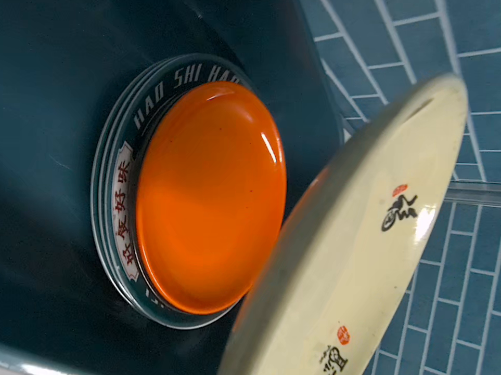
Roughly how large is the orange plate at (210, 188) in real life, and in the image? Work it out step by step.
Physical size ≈ 15.1 cm
Edges: (194, 313), (227, 82)
Size in the image = √((227 - 194)² + (313 - 82)²) = 233 px
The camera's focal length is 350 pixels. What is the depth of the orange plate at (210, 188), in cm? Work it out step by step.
Depth = focal length · physical size / size in the image = 350 · 15.1 / 233 = 22.7 cm
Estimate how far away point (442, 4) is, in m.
0.27
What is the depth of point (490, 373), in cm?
60.3
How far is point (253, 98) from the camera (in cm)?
24.9
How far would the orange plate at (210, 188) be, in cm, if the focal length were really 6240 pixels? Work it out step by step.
Depth = focal length · physical size / size in the image = 6240 · 15.1 / 233 = 404.4 cm
